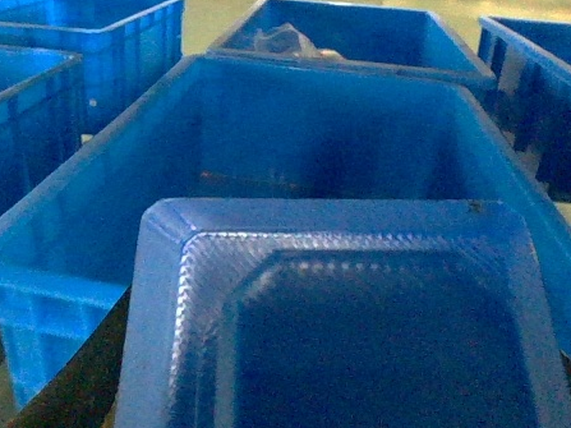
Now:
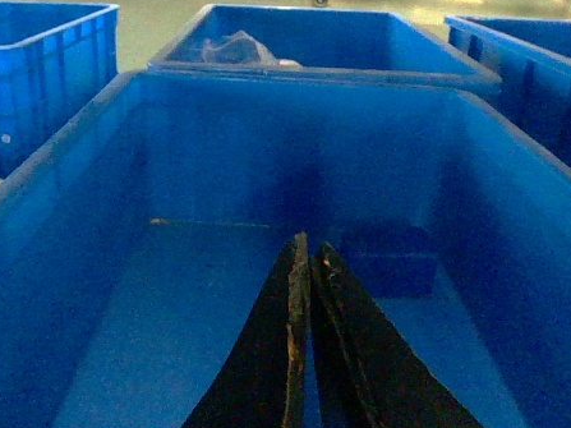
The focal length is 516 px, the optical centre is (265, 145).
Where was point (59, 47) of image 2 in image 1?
[136, 31]
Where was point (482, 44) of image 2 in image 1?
[505, 45]
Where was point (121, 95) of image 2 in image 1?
[185, 73]
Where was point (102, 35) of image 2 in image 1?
[171, 21]
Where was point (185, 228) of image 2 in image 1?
[228, 182]
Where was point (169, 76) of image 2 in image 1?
[223, 60]
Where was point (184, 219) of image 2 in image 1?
[228, 175]
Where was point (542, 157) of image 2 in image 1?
[493, 139]
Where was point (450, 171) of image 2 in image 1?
[442, 150]
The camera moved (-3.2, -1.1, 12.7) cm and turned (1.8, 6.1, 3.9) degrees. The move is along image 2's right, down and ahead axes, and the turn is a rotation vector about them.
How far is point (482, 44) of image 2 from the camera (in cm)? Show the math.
Same point in image 1: (505, 45)
Lens distortion: small
With the camera's turn undone = (505, 45) rotated by (-1.8, -6.1, -3.9) degrees = (434, 52)
Shift in x = 434 − 482 = -48 px
Pixels from centre = 434 − 265 = 169 px
Depth = (focal length × move right − pixels from centre × move ahead) / shift = (516 × (-3.2) − 169 × 12.7) / (-48) = (-1651.2 − 2146.3) / (-48) = -3797.5 / (-48) = 79.1 cm
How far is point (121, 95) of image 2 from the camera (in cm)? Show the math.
Same point in image 1: (185, 73)
Lens distortion: small
With the camera's turn undone = (185, 73) rotated by (-1.8, -6.1, -3.9) degrees = (124, 96)
Shift in x = 124 − 121 = 3 px, too small to triangulate
Estimated depth ≈ 42.7 cm
